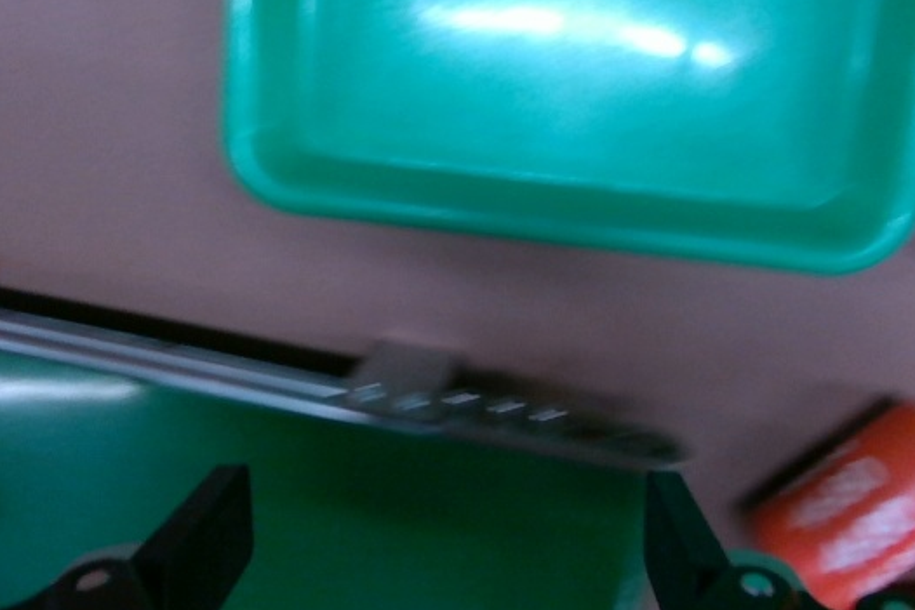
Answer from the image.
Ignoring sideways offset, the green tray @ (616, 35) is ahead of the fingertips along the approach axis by 105 mm.
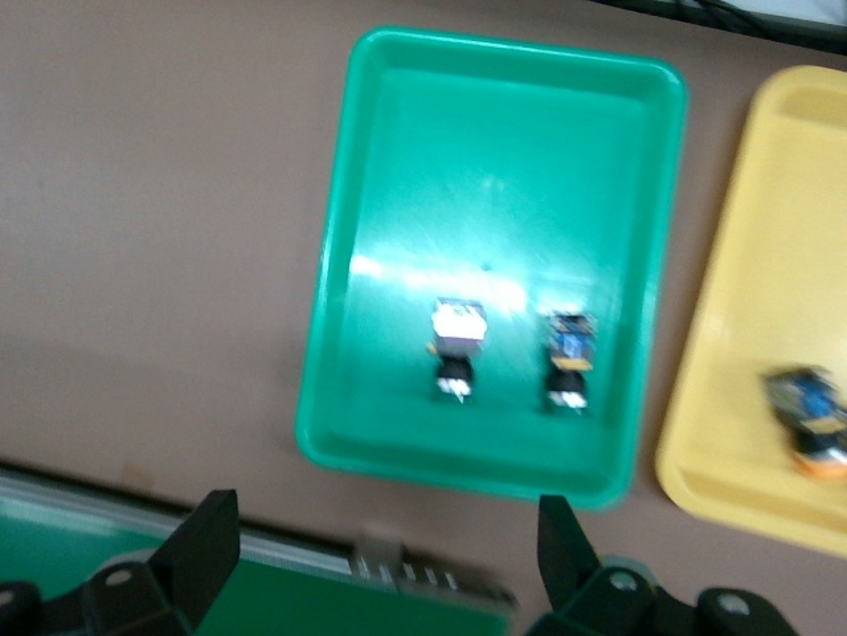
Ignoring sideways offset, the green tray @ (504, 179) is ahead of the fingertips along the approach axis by 255 mm.
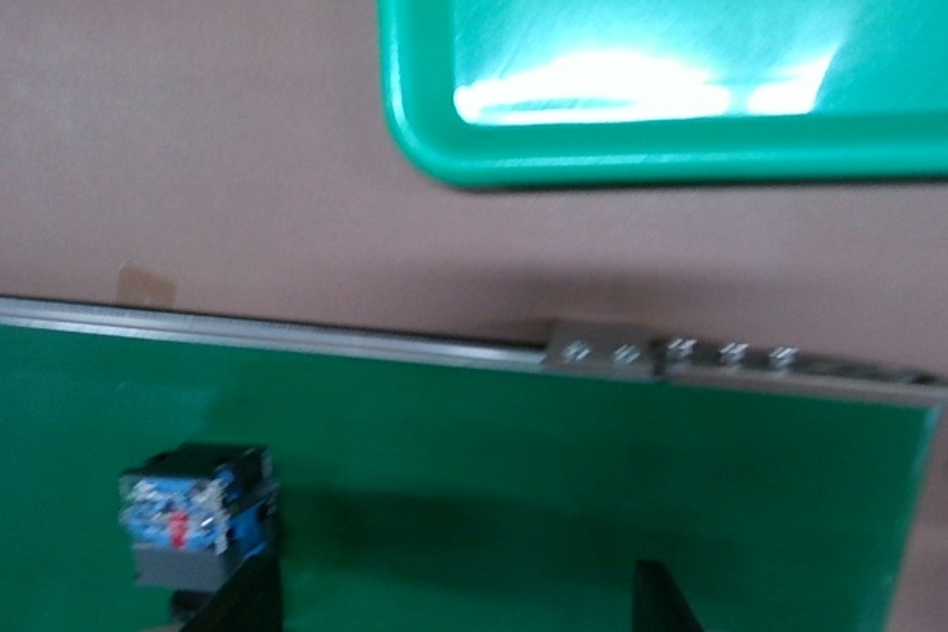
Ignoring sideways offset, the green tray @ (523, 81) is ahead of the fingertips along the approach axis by 79 mm.
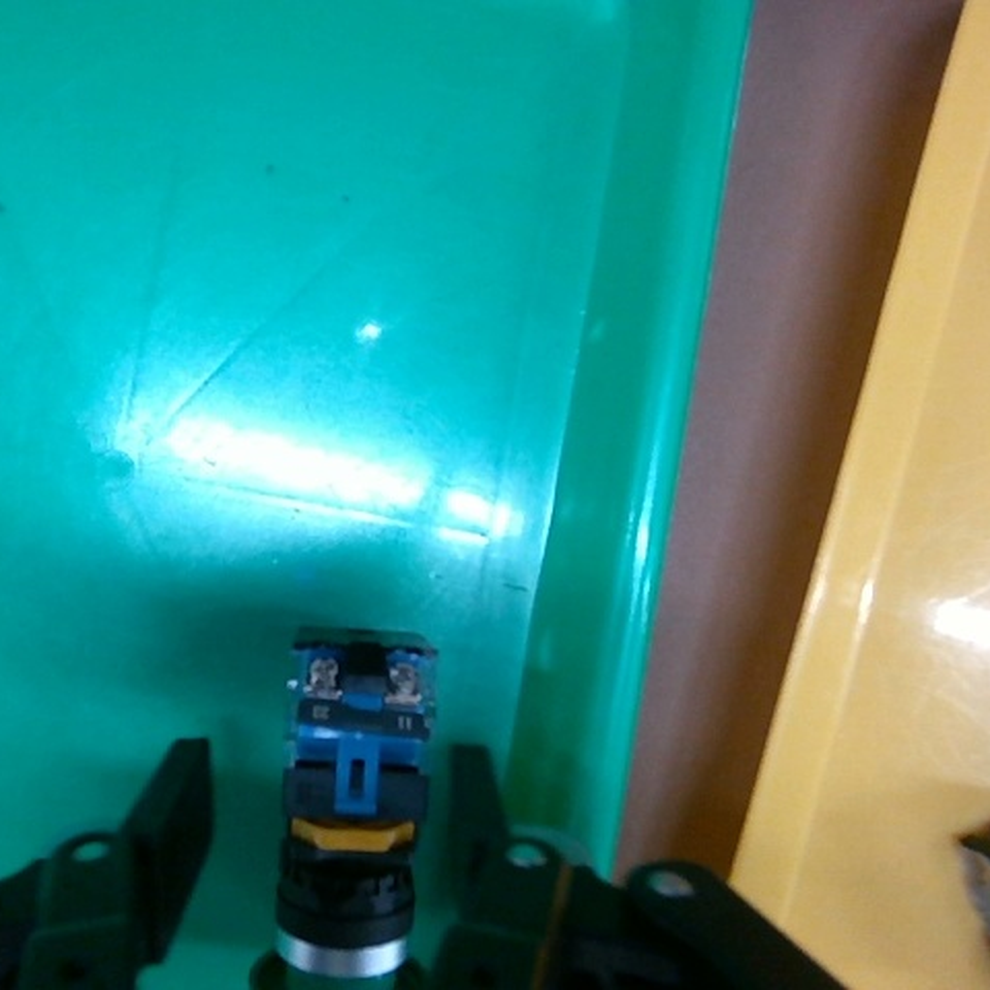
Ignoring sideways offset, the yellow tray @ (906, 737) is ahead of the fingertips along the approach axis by 35 mm.
